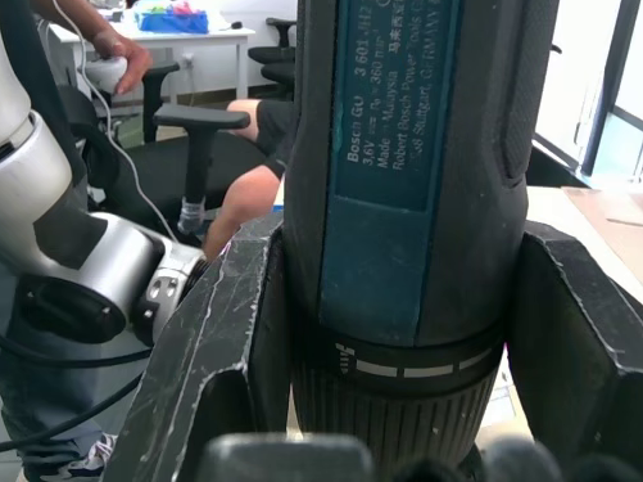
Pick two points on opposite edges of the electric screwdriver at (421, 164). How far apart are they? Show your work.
Actual span ≈ 3.1 cm
Opposite edges: (293, 157), (523, 170)
Span in pixels = √((523 − 293)² + (170 − 157)²) = 230 px
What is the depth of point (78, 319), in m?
0.293
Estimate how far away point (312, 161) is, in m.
0.069
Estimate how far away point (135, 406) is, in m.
0.056
